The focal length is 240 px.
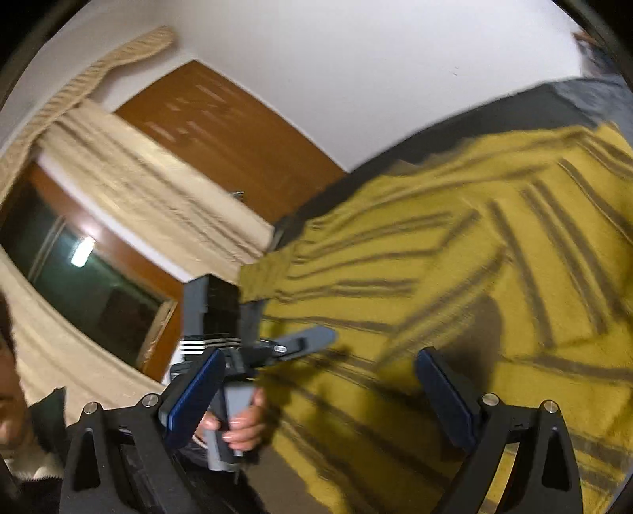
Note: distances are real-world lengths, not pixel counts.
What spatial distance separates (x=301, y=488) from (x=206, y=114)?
198.7 cm

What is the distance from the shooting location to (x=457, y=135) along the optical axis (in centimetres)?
29.8

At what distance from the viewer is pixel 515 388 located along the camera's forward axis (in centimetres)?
10.1

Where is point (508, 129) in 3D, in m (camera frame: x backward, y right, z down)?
(-0.213, 0.251, -0.201)

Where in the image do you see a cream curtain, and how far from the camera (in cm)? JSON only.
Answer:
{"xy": [131, 174], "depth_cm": 97.0}

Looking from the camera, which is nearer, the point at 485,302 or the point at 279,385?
the point at 485,302

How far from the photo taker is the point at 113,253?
99.8 cm

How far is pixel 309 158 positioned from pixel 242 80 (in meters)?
0.935

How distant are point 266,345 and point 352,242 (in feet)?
0.697

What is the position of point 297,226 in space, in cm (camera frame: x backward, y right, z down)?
(-66.3, -6.8, -14.3)

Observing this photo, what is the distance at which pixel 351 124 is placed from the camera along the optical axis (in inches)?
63.81

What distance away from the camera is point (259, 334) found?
0.442m

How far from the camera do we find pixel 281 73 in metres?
1.347

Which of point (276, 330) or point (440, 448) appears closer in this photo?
point (440, 448)

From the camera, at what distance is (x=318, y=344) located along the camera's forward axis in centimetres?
20.2

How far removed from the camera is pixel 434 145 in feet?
1.087

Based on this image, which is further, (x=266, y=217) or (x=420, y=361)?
(x=266, y=217)

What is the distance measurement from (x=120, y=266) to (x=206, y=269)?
538mm
